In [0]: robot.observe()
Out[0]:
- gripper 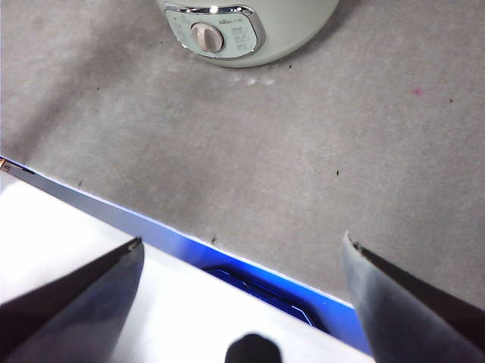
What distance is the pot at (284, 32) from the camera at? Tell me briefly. 40 cm or so.
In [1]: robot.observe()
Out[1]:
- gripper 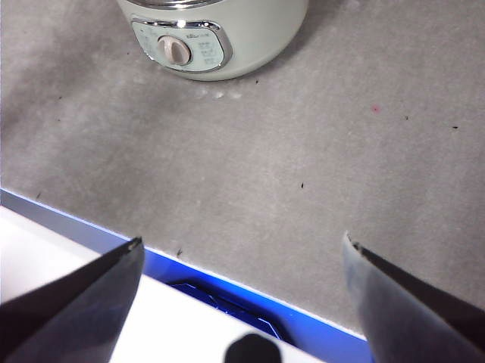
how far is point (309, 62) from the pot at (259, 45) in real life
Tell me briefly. roughly 8 cm
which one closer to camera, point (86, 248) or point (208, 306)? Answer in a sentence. Point (208, 306) is nearer.
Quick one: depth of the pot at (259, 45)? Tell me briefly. 41 cm from the camera.
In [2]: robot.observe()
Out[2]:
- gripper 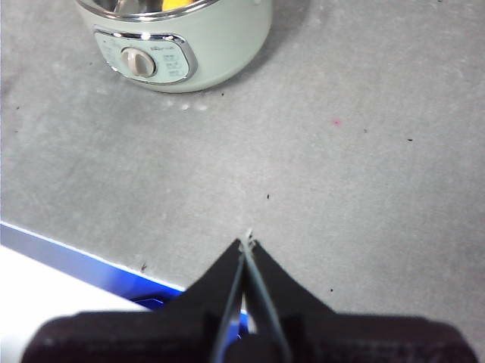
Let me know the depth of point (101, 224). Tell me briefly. Roughly 41 cm.
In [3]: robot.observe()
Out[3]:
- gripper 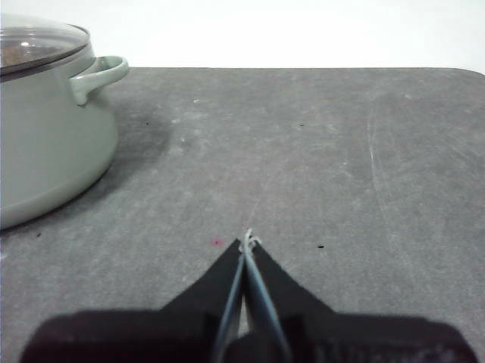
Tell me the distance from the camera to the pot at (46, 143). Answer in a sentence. It's 28 cm away.
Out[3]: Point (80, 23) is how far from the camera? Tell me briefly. 69 cm from the camera.
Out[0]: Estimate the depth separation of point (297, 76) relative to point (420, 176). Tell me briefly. 8 cm.
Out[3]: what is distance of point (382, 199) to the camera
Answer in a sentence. The camera is 34 cm from point (382, 199).
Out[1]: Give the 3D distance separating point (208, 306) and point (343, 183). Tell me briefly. roughly 20 cm
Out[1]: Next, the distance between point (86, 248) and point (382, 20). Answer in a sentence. My estimate is 48 cm.
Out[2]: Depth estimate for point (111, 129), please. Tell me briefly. Approximately 46 cm.
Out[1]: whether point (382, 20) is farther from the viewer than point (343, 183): yes
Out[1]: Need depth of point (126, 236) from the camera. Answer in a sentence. The camera is 41 cm from point (126, 236).
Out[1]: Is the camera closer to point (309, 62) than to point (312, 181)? no
